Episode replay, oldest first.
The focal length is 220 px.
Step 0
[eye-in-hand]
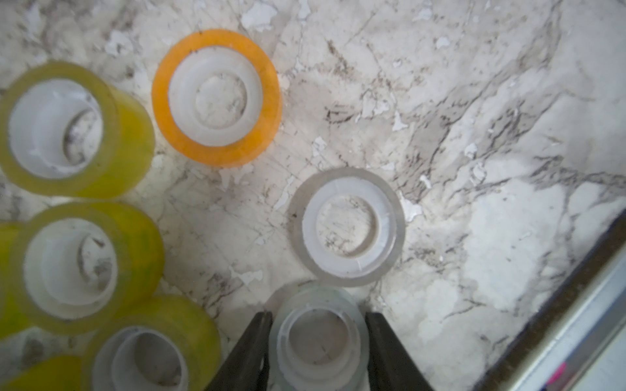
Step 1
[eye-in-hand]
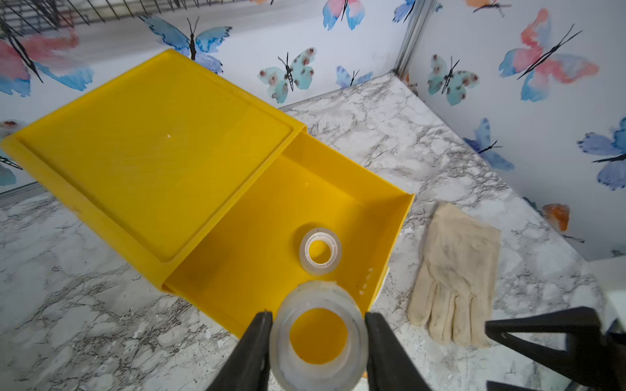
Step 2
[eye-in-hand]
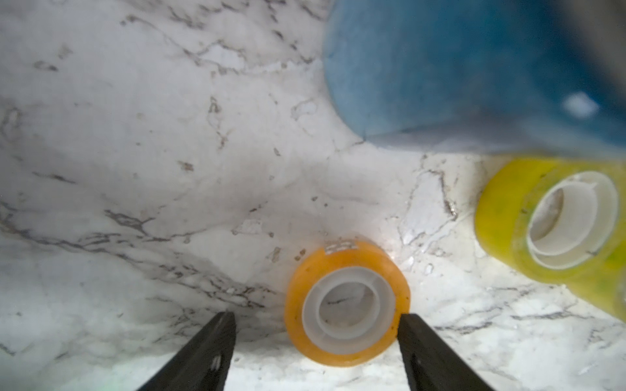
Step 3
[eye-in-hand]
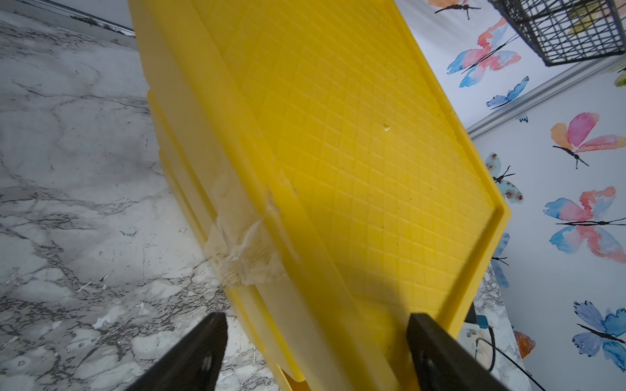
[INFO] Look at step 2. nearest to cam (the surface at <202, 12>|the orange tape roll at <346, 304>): The surface at <202, 12>
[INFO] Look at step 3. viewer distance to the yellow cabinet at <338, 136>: 10.7 centimetres
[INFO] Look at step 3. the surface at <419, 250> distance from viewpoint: 11.3 centimetres
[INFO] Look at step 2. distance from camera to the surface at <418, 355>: 7.6 centimetres
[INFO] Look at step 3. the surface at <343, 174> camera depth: 10.1 centimetres
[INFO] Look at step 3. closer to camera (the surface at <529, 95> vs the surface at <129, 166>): The surface at <129, 166>
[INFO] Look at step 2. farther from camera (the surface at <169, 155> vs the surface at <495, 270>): The surface at <495, 270>
